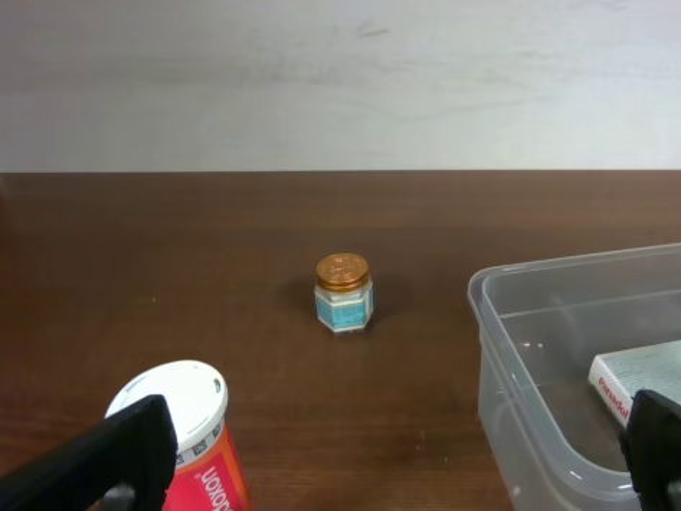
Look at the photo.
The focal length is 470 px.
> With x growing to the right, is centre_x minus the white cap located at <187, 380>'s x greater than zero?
yes
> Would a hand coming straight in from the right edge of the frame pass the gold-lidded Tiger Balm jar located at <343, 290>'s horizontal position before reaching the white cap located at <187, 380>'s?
yes
